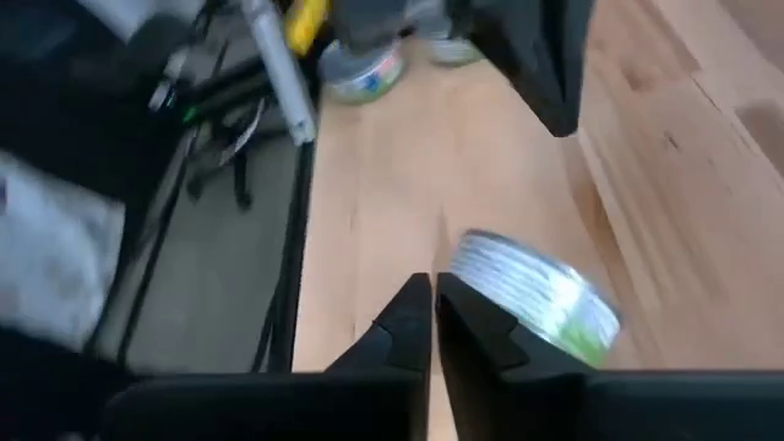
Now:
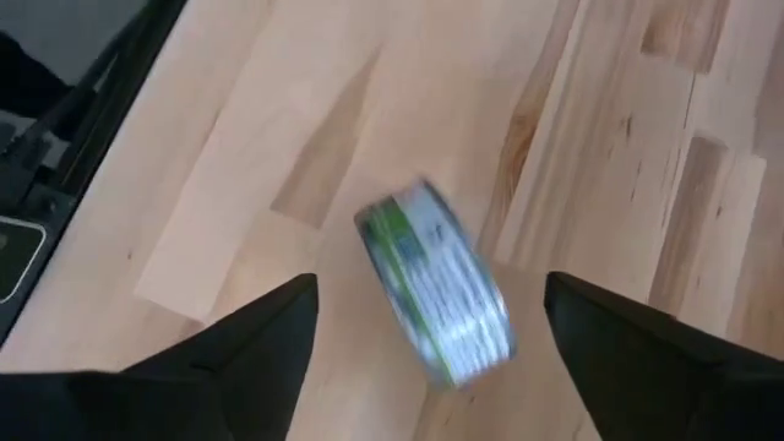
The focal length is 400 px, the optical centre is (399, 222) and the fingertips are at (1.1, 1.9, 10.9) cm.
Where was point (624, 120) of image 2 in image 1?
[665, 141]
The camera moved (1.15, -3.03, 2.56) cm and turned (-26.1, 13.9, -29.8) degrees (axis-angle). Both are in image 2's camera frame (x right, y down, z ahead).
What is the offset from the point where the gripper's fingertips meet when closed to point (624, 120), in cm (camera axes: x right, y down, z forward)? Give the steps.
In image 1: (665, 141)
Lens distortion: small
Corrected for the turn = (665, 141) rotated by (26.1, -13.9, 29.8) degrees = (617, 84)
Parallax in y = 84 − 120 = -36 px
Pixels from centre = 84 − 222 = -138 px
Depth = (focal length × move down − pixels from centre × move ahead) ÷ parallax = (400 × (-3.03) − (-138) × 2.56) ÷ (-36) = (-1212 − (-353.28)) ÷ (-36) = -858.72 ÷ (-36) = 23.9 cm
Right of the camera ≈ 13.6 cm
Down from the camera ≈ -6.2 cm
From the fingertips = (right, down, depth) − fingertips = (13.6, -6.2, 23.9) − (1.1, 1.9, 10.9) = (12.5, -8.1, 13.0) cm
Is that point where the fingertips would close? no
